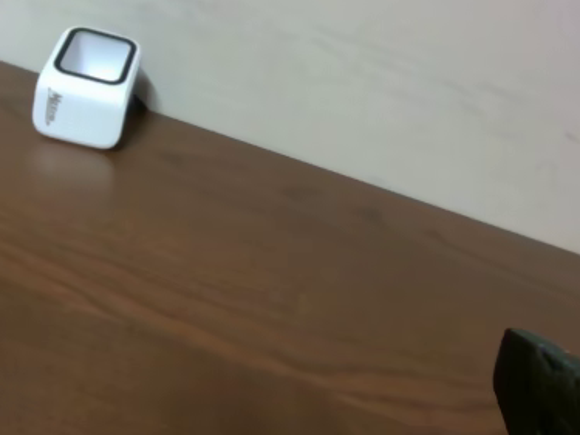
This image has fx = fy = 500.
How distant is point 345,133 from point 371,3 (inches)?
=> About 5.8in.
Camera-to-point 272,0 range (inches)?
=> Roughly 21.4in.
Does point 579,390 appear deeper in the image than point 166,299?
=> no
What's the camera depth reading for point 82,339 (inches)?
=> About 11.5in.
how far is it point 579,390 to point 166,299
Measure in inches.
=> Somewhere around 11.8in.
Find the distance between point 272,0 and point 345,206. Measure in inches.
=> Roughly 9.4in.
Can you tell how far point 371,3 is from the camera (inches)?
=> That's 21.2in.
